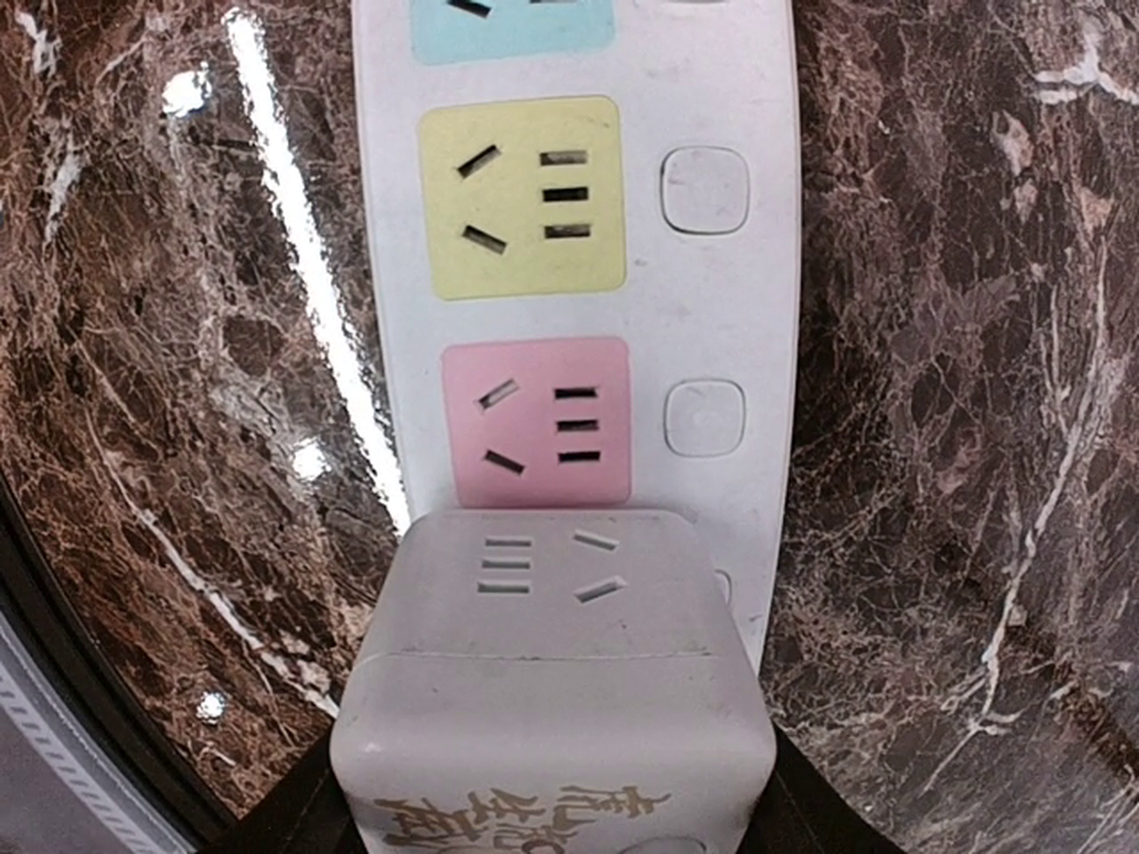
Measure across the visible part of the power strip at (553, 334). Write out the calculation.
True size ≈ 7.5 cm
Edge pixels: (383, 334), (796, 334)
Apparent size = 796 - 383 = 413 px
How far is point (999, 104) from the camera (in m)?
0.109
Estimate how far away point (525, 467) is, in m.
0.115
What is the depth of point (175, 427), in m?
0.148
